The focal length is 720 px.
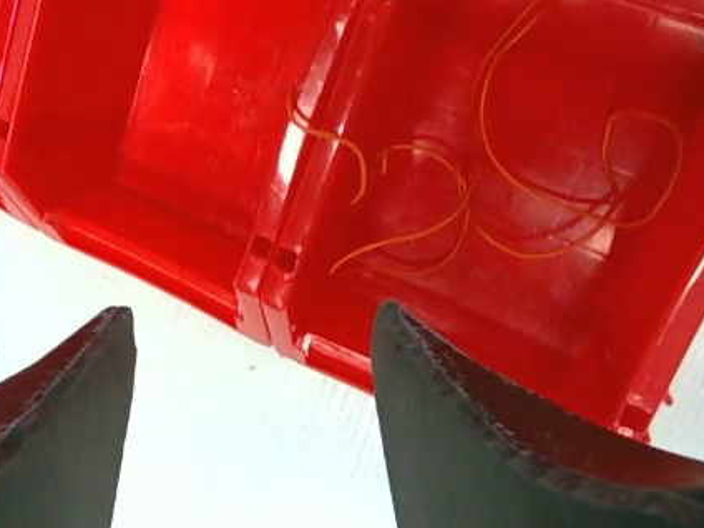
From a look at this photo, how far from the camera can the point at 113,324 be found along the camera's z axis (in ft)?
0.408

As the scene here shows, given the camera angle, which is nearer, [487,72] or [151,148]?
[487,72]

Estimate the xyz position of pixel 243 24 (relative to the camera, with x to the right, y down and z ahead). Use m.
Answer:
(-0.047, -0.102, 0.298)

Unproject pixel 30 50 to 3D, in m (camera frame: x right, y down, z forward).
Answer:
(-0.115, -0.077, 0.242)

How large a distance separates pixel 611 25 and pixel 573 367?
0.125 metres

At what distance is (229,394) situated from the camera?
13.53 inches

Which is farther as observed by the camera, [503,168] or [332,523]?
[332,523]

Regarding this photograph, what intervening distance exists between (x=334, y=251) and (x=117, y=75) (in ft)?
0.417

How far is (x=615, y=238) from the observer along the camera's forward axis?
0.913 feet

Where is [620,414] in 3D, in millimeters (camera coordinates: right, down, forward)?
(76, 43, 219)

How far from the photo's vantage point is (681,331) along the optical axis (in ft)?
0.689

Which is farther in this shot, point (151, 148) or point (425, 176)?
point (151, 148)

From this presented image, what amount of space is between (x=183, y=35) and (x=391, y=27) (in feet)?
0.422

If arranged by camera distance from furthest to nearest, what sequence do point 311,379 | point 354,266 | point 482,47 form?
point 311,379 > point 354,266 > point 482,47

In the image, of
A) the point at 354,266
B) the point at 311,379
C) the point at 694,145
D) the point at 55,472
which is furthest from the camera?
the point at 311,379

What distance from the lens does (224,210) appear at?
1.049ft

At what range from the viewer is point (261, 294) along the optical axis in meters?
0.240

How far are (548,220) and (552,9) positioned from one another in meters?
0.077

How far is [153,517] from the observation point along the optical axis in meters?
0.373

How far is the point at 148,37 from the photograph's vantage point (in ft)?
1.012

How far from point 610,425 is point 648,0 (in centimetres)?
14.2

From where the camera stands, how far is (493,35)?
0.892ft

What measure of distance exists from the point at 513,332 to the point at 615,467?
0.229 meters
